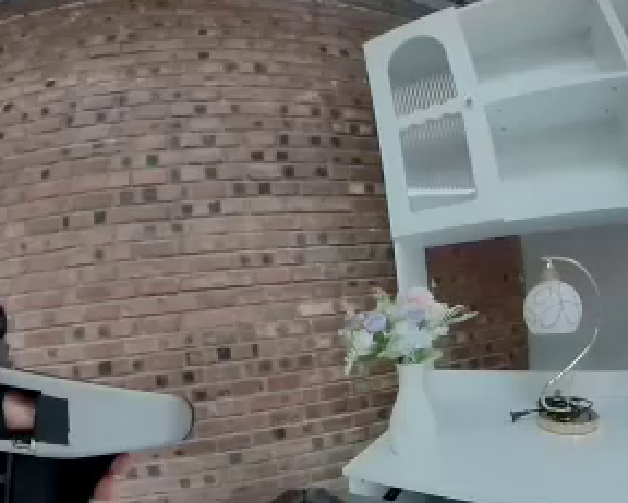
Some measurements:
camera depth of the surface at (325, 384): 106 centimetres
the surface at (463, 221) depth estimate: 82 centimetres
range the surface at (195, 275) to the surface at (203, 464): 63 centimetres
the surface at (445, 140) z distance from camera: 88 centimetres
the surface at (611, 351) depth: 97 centimetres
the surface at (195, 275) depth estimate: 101 centimetres
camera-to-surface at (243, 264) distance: 106 centimetres
